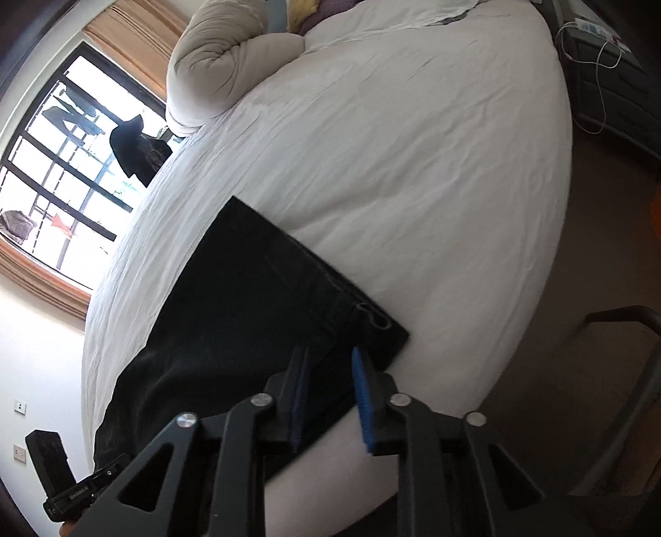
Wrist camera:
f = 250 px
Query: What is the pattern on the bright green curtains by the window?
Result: The curtains aren't green; they're tan or peach.
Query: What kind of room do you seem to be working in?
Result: It looks like a bedroom, with a large bed near a window.
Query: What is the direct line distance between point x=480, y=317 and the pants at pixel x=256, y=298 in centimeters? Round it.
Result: 13 cm
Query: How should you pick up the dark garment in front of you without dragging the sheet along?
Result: Pinch only a raised edge or fold of the fabric gently, then lift it slowly straight up.
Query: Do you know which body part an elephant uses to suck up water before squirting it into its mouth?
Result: An elephant uses its trunk to suck up water.
